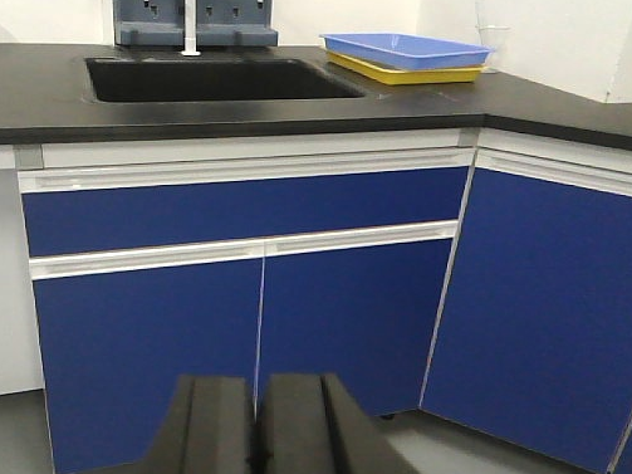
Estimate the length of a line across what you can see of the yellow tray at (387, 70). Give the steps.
True size ≈ 28.9 cm
Edges: (341, 66), (474, 79)
Apparent size = sqrt((474 - 341)^2 + (79 - 66)^2) = 134 px
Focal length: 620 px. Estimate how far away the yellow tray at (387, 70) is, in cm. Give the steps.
Depth = focal length * true size / apparent size = 620 * 28.9 / 134 = 133.7 cm
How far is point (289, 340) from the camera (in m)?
1.218
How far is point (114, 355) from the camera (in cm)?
111.3
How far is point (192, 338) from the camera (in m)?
1.149
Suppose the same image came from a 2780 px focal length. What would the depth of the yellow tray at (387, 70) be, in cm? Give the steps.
Depth = focal length * true size / apparent size = 2780 * 28.9 / 134 = 599.6 cm
